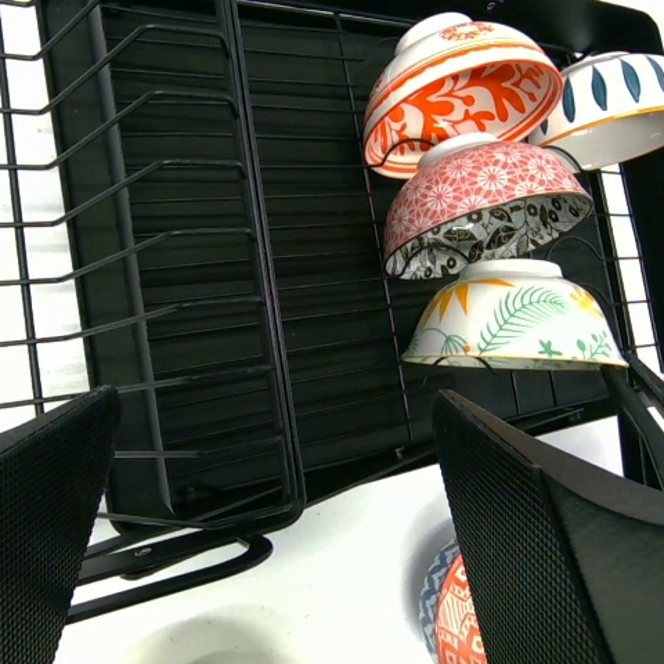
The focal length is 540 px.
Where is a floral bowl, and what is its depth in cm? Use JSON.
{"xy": [511, 314], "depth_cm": 26.0}
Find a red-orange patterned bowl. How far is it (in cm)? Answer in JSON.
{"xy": [486, 61], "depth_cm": 26.6}
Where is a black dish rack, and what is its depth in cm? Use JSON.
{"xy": [246, 324], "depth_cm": 32.6}
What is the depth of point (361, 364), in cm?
35.6
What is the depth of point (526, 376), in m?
0.404
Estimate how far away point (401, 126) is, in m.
0.358
